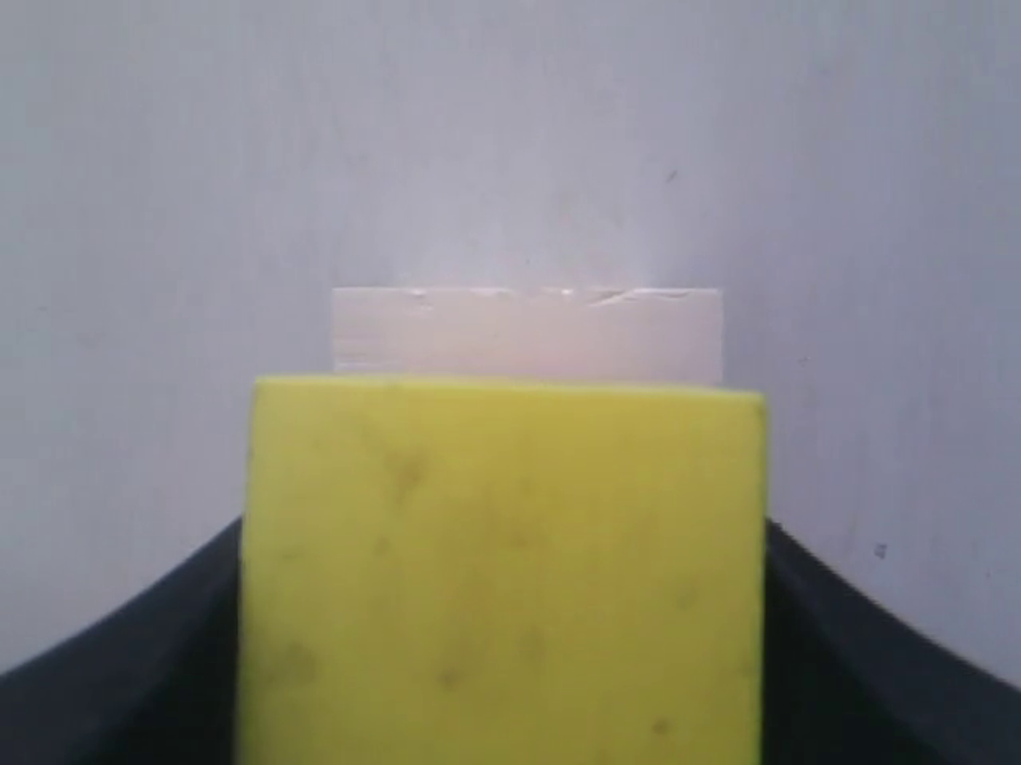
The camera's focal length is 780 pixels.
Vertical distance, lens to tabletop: 23.7 centimeters.
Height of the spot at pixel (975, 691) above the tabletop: 17.2 centimeters.
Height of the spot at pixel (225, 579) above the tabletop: 15.7 centimeters.
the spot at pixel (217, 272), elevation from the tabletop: 0.0 centimeters.
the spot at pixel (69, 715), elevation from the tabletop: 18.0 centimeters.
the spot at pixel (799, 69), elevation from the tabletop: 0.0 centimeters.
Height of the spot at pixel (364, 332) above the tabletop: 7.7 centimeters.
